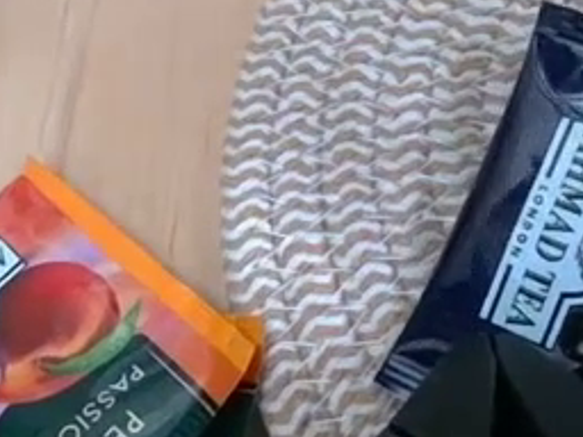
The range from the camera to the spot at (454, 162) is 10.6cm.
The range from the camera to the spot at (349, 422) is 10.2cm.
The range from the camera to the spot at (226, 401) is 10.8cm.
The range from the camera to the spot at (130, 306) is 11.8cm.
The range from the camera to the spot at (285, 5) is 12.6cm.
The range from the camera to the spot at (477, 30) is 11.2cm.
